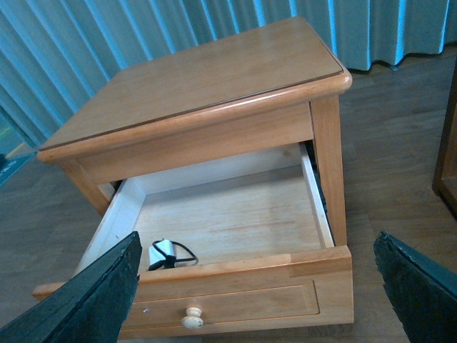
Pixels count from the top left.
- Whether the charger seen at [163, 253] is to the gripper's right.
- No
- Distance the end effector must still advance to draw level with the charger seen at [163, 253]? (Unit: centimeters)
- 22.8 centimeters
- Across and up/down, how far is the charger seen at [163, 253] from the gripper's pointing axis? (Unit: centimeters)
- 10.6 centimeters left, 24.0 centimeters down
